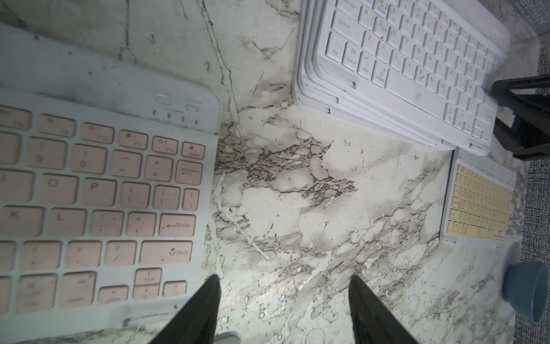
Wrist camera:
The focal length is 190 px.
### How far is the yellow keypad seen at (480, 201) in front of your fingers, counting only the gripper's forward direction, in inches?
8.6

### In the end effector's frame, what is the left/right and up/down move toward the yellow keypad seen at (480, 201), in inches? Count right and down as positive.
14.0, 4.1

